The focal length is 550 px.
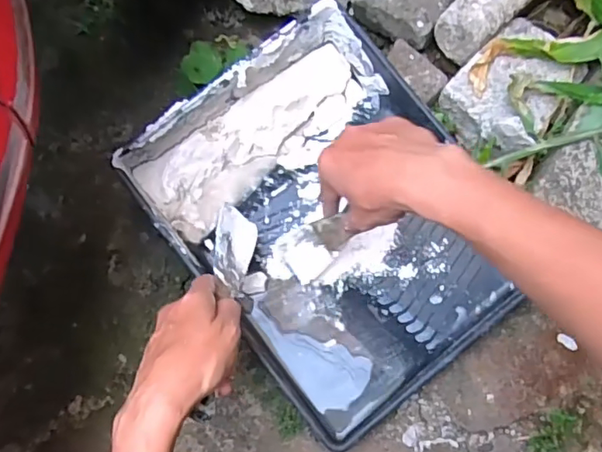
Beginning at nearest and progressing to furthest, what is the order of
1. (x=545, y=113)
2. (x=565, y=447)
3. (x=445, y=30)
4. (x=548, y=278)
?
(x=548, y=278)
(x=565, y=447)
(x=545, y=113)
(x=445, y=30)

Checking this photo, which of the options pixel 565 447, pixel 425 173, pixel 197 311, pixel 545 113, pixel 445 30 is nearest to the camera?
pixel 425 173

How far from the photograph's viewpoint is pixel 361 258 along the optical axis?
0.552 metres

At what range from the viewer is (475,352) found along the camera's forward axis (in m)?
0.526

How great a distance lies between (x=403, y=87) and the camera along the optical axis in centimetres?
54.8

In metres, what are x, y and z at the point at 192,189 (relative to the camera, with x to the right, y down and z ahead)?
(-0.113, -0.037, 0.581)

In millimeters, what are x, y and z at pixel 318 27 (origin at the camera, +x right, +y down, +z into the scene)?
(19, -207, 584)

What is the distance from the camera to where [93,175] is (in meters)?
0.617

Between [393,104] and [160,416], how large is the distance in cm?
39.1

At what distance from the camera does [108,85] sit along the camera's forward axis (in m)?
0.653

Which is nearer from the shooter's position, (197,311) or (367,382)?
(197,311)

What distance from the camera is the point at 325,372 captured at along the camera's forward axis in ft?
1.722

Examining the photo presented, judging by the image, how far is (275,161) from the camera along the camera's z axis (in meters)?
0.601

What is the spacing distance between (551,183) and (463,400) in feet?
0.733

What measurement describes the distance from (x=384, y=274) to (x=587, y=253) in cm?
29.1

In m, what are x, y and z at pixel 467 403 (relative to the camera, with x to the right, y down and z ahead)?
(0.162, 0.172, 0.516)

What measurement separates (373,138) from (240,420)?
1.032ft

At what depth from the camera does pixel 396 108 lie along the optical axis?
573mm

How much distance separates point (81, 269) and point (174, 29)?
30.1 centimetres

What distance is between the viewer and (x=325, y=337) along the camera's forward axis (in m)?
0.535

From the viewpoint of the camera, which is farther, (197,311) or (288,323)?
(288,323)

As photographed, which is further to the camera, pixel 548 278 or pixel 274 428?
pixel 274 428

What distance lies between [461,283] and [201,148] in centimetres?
30.1
